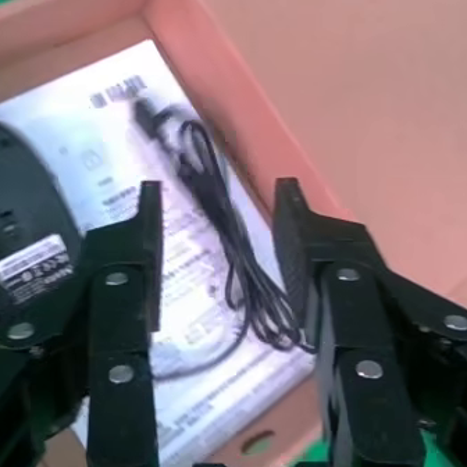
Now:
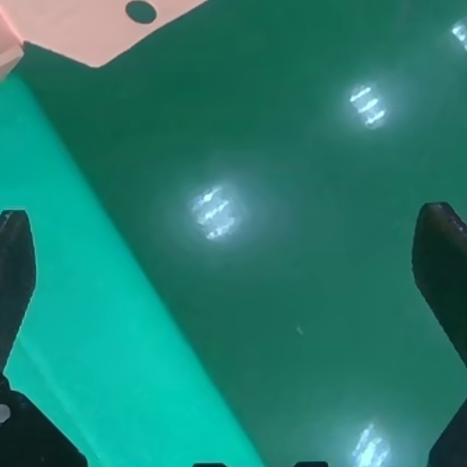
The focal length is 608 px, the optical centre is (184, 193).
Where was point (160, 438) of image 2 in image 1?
out of view
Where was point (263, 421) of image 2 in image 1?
out of view
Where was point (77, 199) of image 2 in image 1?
out of view
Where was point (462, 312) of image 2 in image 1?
on the gripper
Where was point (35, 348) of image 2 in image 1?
out of view
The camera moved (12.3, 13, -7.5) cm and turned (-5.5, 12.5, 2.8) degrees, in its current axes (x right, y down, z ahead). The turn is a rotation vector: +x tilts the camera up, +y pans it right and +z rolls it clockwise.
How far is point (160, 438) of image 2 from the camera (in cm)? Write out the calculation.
Match in image 1: out of view, so can't triangulate
Estimated depth ~ 44.7 cm
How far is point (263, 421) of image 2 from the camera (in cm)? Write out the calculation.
Match in image 1: out of view, so can't triangulate
Estimated depth ~ 49.9 cm
